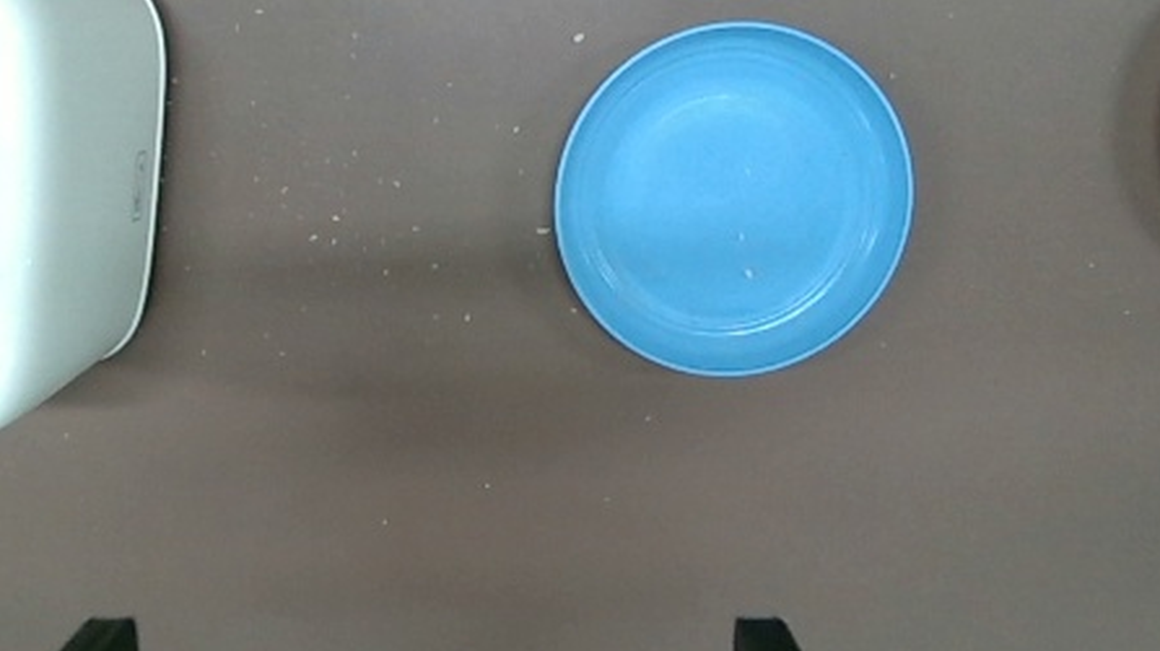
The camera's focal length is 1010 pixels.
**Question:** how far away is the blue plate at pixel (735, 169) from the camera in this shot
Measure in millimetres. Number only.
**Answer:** 571

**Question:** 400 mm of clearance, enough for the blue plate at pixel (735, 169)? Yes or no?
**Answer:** yes

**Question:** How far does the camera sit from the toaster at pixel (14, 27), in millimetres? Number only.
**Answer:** 405

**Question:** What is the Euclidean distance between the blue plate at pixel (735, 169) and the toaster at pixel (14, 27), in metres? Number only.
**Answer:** 0.372

